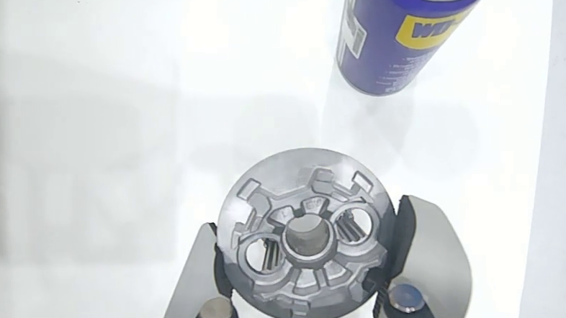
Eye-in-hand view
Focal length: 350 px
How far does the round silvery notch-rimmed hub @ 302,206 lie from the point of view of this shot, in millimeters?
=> 102
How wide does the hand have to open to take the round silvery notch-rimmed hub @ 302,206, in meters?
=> 0.052
